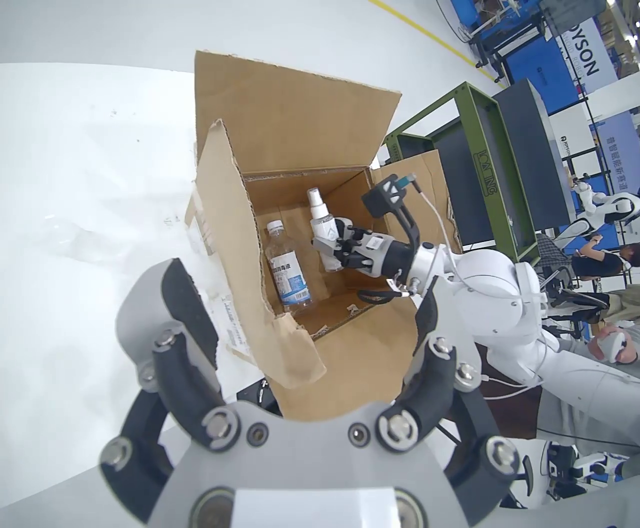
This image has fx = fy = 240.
the depth move for the cardboard box near 298,131 to reach the white cap near 276,224, relative to the camera, is farther
toward the cardboard box near 298,131, the camera-relative depth direction for the bottle near 292,286: closer
In this shot, the vertical image direction of the cardboard box near 298,131 with respect to the white cap near 276,224 is up.
Considering only the image's vertical axis, the way the bottle near 292,286 lies from the cardboard box near 298,131 is down.
